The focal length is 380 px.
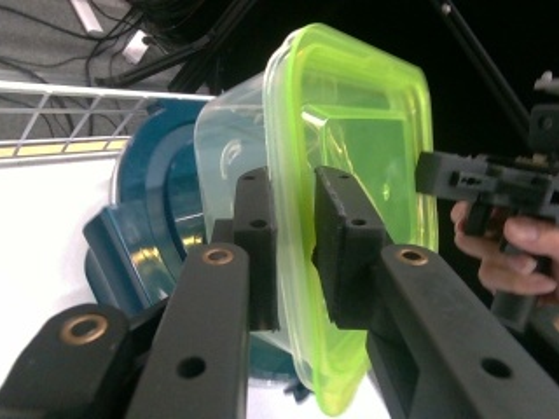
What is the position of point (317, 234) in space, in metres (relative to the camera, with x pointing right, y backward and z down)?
(0.010, -0.106, 0.007)

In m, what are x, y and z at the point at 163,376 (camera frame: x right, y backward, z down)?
(-0.016, -0.050, 0.022)

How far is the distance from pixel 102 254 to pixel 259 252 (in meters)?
0.08

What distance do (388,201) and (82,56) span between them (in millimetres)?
1663

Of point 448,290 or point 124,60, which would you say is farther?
point 124,60

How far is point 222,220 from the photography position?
97 mm

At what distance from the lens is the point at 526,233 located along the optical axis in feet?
0.76

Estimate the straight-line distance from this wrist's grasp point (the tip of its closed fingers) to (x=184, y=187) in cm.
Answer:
7.0

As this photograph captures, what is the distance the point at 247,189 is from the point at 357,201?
2.9 centimetres

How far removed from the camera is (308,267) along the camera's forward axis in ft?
0.36

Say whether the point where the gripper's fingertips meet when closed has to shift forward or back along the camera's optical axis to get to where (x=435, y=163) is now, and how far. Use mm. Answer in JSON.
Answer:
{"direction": "forward", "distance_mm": 100}

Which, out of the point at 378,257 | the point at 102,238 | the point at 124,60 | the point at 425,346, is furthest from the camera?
the point at 124,60

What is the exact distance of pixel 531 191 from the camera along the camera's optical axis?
20.7 centimetres

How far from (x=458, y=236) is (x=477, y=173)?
0.278ft

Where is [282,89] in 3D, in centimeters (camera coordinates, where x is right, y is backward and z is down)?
(0.1, -10.9, -3.4)

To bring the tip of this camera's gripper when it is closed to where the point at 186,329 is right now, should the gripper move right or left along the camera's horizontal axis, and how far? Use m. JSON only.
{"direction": "left", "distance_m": 0.021}

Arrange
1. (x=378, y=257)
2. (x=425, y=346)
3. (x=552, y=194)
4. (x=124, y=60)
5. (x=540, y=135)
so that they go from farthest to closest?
(x=124, y=60), (x=540, y=135), (x=552, y=194), (x=378, y=257), (x=425, y=346)

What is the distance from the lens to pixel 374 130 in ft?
0.68

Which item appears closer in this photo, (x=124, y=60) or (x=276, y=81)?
(x=276, y=81)

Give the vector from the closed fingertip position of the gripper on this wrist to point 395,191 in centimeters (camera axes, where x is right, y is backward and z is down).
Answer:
(6.3, -11.7, -1.3)

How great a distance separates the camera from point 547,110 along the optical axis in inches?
10.36

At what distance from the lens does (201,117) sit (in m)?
0.17

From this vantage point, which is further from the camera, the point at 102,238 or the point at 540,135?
the point at 540,135

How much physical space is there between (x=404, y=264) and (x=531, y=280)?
0.793 feet

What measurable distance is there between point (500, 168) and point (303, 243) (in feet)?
0.55

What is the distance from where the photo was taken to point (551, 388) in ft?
0.16

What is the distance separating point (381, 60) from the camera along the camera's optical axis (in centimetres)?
18.0
